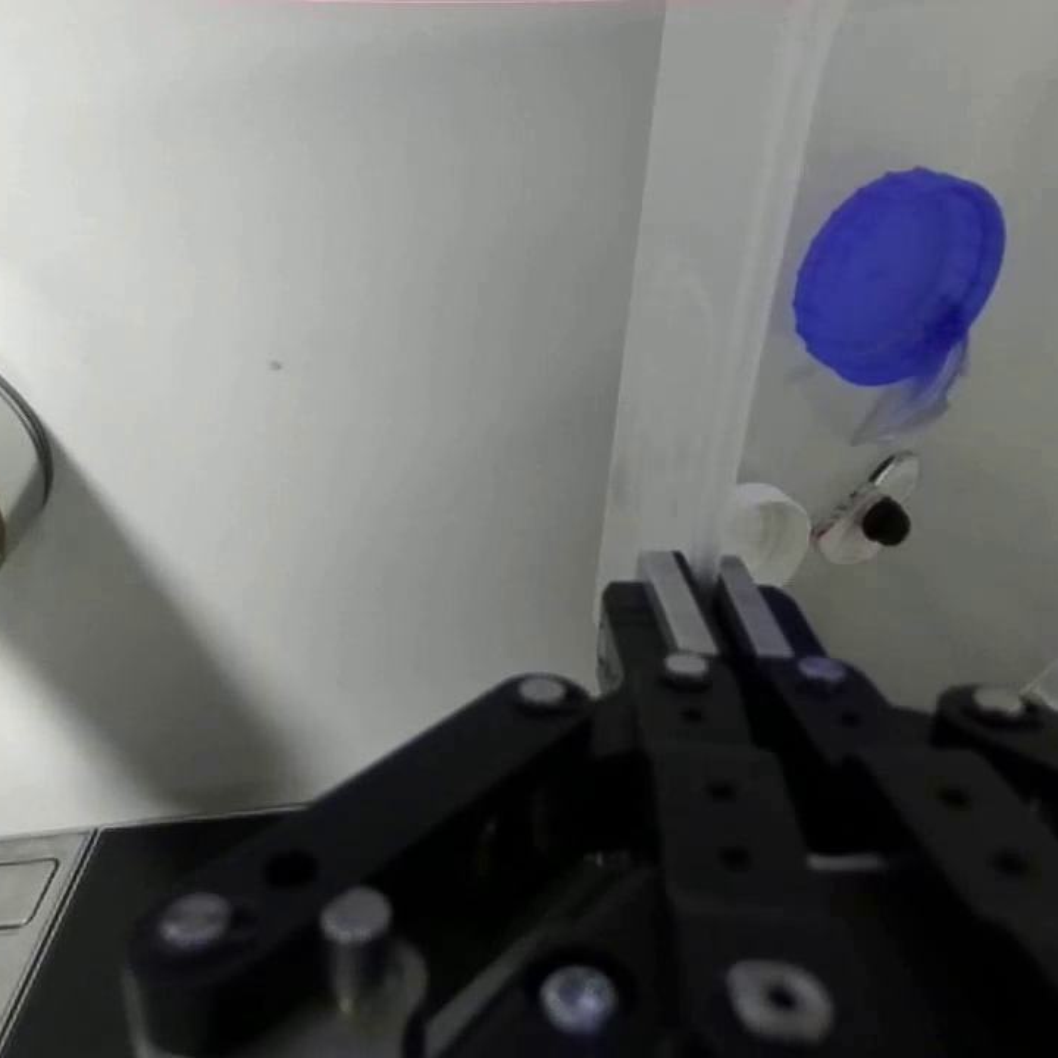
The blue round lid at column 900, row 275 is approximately 42 millimeters in width.
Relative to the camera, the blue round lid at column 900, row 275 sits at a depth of 223 millimeters.
